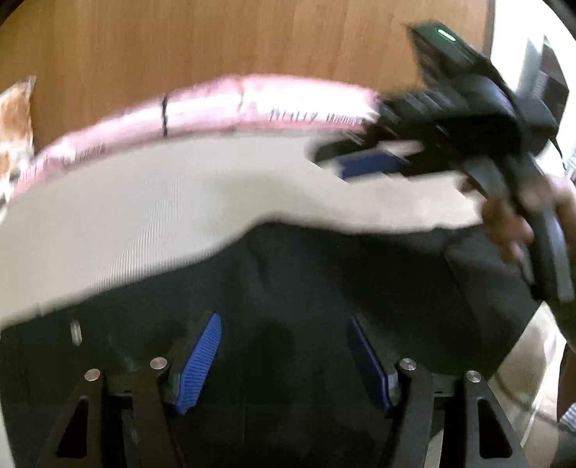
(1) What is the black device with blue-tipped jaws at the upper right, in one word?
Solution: Gripper
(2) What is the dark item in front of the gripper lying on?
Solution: It is lying on a pale, ribbed surface that looks like a bed.
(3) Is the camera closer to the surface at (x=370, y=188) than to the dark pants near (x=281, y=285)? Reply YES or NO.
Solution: NO.
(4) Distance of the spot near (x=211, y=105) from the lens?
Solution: 36.0 centimetres.
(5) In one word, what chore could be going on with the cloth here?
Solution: Folding
